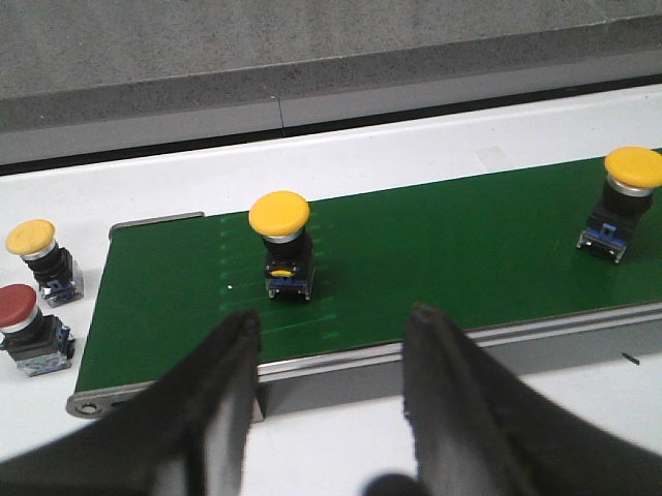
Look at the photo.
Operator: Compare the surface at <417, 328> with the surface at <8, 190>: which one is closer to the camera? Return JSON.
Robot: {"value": "surface at <417, 328>"}
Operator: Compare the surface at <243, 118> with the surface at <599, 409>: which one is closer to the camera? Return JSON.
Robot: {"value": "surface at <599, 409>"}
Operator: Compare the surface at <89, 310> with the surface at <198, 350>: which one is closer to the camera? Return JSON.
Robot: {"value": "surface at <198, 350>"}
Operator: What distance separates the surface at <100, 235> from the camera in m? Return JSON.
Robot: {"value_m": 0.514}
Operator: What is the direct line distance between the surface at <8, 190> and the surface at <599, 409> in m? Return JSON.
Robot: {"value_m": 0.613}
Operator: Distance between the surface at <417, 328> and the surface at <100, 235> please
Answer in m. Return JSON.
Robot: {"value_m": 0.477}
